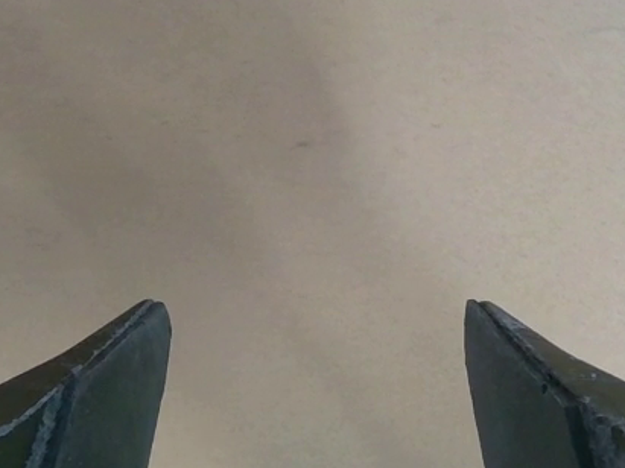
[INFO] nearer of the point at (x=592, y=452) and the point at (x=586, y=107): The point at (x=592, y=452)
[INFO] depth to the point at (x=542, y=433): 9.7 cm
[INFO] range the point at (x=517, y=269) to the point at (x=587, y=99): 6.7 cm
[INFO] real distance the point at (x=586, y=107) to the point at (x=90, y=73): 16.6 cm
[INFO] lens-to-point at (x=90, y=73) distance: 20.5 cm
